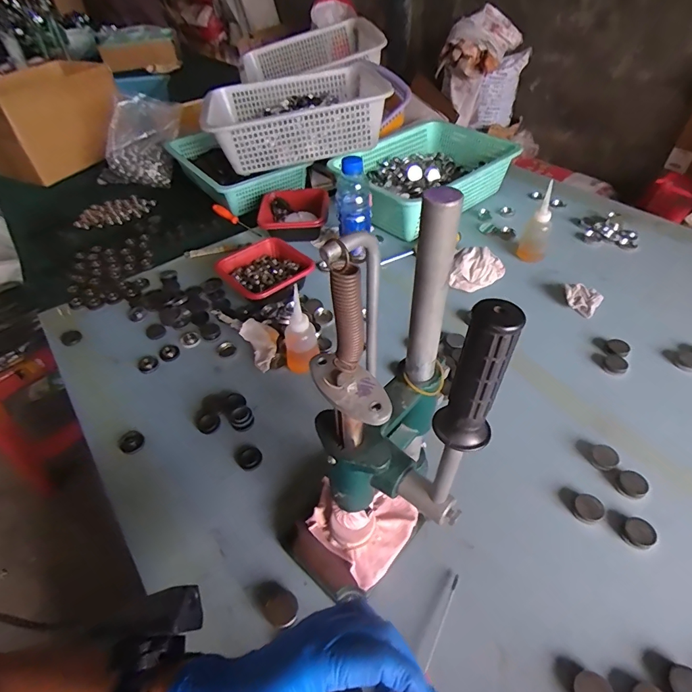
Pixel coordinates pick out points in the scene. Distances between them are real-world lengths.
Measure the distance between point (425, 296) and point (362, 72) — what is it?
1016mm

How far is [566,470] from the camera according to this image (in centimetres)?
53.9

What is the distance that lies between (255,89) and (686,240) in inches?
41.75

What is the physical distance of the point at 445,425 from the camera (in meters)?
0.28

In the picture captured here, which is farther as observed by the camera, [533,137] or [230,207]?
[533,137]

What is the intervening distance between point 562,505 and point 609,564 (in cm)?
7.5

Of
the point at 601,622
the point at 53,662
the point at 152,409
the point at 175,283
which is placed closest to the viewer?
the point at 53,662

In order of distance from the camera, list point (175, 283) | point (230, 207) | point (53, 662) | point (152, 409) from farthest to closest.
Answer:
point (230, 207) > point (175, 283) > point (152, 409) > point (53, 662)

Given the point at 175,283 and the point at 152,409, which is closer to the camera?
the point at 152,409

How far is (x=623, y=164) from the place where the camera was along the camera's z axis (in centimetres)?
206.6

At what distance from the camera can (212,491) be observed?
561 mm

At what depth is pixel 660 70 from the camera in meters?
1.79

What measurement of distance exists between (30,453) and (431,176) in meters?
1.49

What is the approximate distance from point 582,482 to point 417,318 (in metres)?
0.36

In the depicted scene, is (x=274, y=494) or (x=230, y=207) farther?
(x=230, y=207)

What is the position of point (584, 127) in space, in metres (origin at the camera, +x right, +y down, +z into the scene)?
(1.202, -1.103, 2.100)

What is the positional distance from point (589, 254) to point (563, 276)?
0.354ft

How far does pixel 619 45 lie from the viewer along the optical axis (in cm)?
185.0

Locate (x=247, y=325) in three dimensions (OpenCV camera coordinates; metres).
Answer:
(-0.171, -0.035, 0.721)

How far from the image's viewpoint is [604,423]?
578 mm

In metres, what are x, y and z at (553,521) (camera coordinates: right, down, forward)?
(0.261, 0.222, 0.525)

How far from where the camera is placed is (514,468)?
555mm

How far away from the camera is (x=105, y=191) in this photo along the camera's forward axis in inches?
49.72
